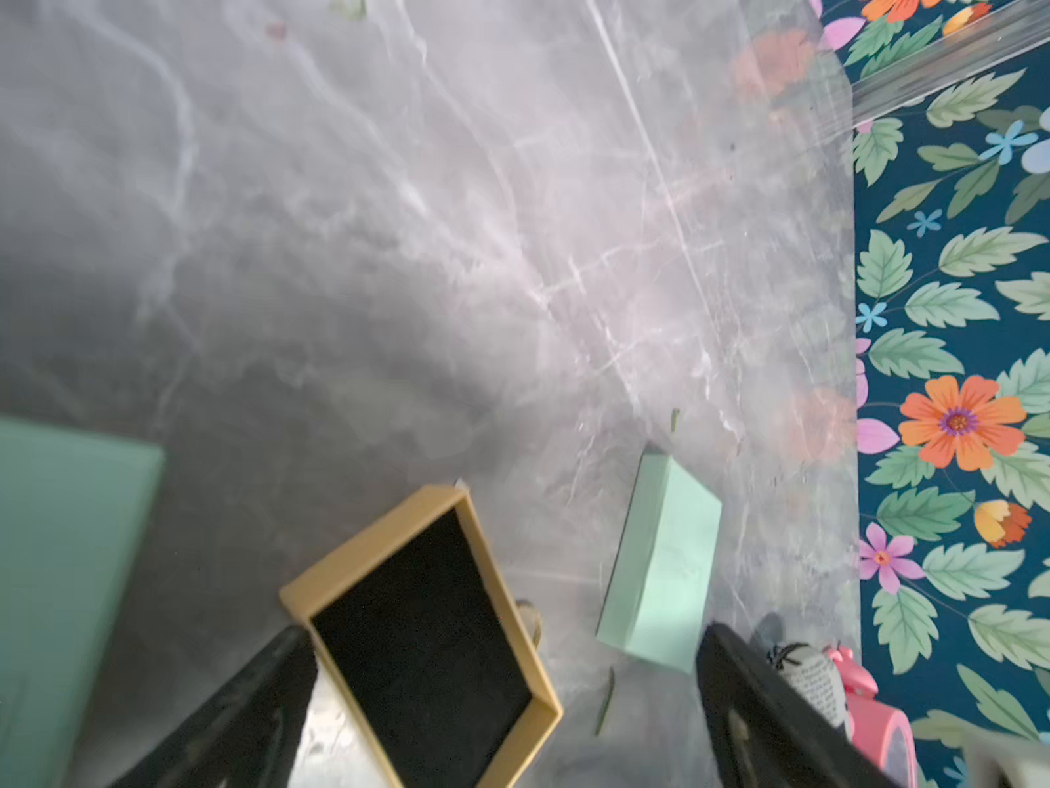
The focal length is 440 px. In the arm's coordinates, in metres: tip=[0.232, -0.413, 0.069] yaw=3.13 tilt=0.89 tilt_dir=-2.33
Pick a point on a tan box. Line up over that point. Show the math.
Tan box: at (336, 572)
Spot straight below the gripper: (437, 609)
Gap right in the image ≈ -0.025 m
Gap up in the image ≈ 0.012 m
Image right, in the arm's axes = (cos(yaw), sin(yaw)) = (cos(3.13), sin(3.13)) = (-1.000, 0.012)
Image up, in the arm's axes = (-sin(yaw), cos(yaw)) = (-0.012, -1.000)
Move = gap right × image right + gap up × image up = -0.025 × (-1.000, 0.012) + 0.012 × (-0.012, -1.000) = (0.025, -0.012) m
Target = tip + move = (0.232, -0.413) + (0.025, -0.012) = (0.257, -0.425) m
Length of the move = √(0.025² + (-0.012)²) = 0.028 m
Already lined up (within 0.02 m)? 0.028 ≥ 0.02, so no
